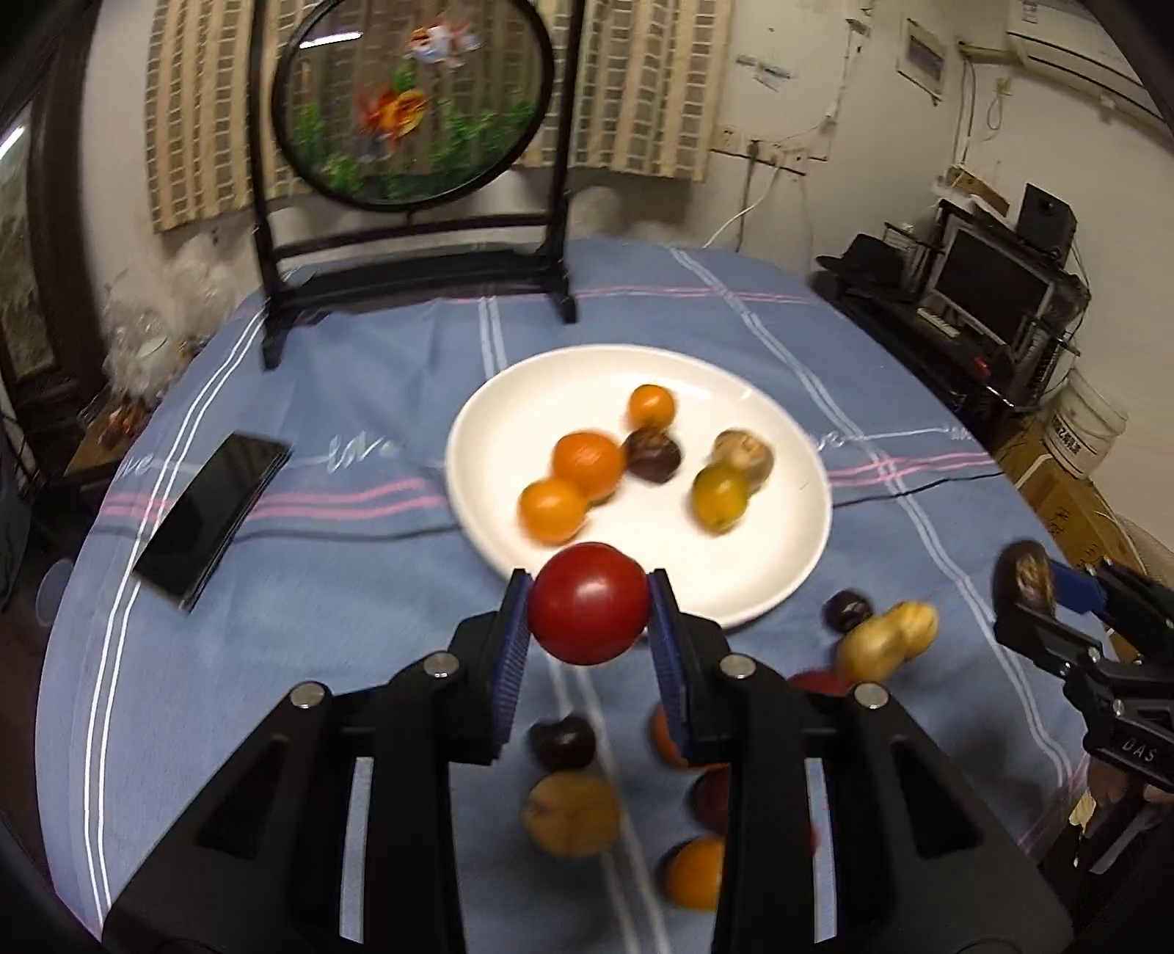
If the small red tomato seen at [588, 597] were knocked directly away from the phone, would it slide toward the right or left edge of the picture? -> right
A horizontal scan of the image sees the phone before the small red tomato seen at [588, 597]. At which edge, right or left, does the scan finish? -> right
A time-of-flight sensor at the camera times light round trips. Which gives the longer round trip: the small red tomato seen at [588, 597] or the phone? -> the phone
